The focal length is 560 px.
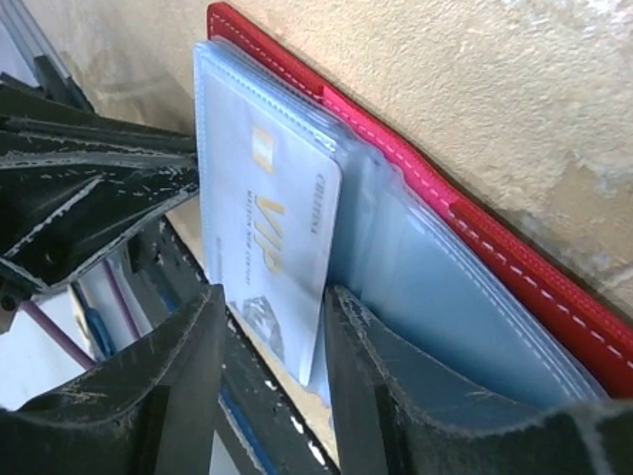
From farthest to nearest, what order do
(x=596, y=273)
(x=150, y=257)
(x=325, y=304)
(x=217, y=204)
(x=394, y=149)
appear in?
(x=150, y=257) > (x=217, y=204) > (x=325, y=304) > (x=394, y=149) > (x=596, y=273)

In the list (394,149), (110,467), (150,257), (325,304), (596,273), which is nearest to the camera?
(110,467)

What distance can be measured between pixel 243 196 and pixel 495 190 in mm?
76

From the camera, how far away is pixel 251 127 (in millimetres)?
138

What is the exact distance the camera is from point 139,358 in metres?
0.09

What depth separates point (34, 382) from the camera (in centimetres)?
256.0

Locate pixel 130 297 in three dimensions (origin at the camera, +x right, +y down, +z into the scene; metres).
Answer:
(-0.147, 0.047, 0.433)

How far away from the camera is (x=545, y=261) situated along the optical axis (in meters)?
0.09

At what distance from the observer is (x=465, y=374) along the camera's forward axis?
0.12m

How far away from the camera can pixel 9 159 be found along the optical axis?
165 millimetres

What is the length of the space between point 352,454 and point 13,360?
297.1 centimetres

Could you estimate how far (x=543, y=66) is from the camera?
0.08m

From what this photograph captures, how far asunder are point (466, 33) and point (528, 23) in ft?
0.04

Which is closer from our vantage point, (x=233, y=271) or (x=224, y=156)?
(x=224, y=156)

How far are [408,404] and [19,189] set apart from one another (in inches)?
6.37

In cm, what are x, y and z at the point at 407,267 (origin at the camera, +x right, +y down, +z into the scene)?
(1.9, 0.6, 12.0)

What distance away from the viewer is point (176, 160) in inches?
7.04

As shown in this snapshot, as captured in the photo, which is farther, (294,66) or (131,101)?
(131,101)

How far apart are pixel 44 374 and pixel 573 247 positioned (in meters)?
2.92

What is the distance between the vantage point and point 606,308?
0.09 m

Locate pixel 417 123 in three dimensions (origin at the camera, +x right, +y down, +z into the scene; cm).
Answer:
(1.9, -2.2, 10.9)

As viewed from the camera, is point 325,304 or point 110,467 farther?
point 325,304
